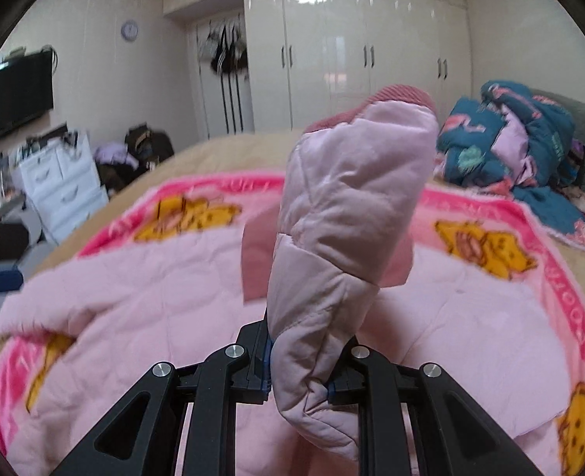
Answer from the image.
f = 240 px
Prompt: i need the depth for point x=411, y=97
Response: ~7.3 cm.

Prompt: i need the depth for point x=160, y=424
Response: ~4.0 cm.

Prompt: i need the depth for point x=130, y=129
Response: ~165.0 cm.

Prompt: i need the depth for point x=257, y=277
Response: ~26.0 cm.

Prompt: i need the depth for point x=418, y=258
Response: ~27.5 cm.

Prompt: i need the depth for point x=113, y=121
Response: ~147.7 cm.

